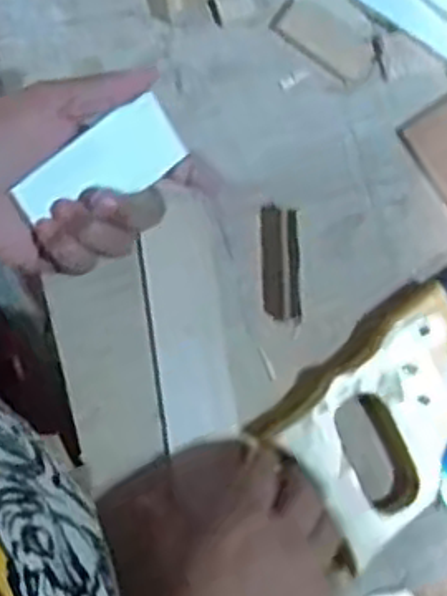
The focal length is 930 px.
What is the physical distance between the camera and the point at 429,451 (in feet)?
1.84

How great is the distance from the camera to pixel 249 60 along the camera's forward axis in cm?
58.3

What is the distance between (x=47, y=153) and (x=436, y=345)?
0.861 ft

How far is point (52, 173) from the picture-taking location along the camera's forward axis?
442 mm

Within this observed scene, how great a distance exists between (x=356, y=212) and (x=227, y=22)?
0.481ft

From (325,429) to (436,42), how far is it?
0.26 meters

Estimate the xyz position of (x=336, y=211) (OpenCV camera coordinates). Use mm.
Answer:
(71, -55, 586)

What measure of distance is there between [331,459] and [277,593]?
0.10 meters

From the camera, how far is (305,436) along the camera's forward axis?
0.55m

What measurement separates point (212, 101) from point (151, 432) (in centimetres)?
20.8

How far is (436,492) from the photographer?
1.837 feet

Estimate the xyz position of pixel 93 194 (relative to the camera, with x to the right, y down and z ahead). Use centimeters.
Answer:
(-6.3, -5.0, 44.5)

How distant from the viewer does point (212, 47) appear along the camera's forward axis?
0.58 metres

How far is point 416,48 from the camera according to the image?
592mm

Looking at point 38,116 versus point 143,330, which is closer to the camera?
point 38,116

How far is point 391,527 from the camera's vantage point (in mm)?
553

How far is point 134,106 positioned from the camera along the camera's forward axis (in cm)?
44.6

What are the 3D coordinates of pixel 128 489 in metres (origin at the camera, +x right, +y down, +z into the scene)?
(-0.056, 0.110, 0.556)

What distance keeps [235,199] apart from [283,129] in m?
0.06

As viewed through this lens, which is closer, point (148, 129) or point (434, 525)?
point (148, 129)
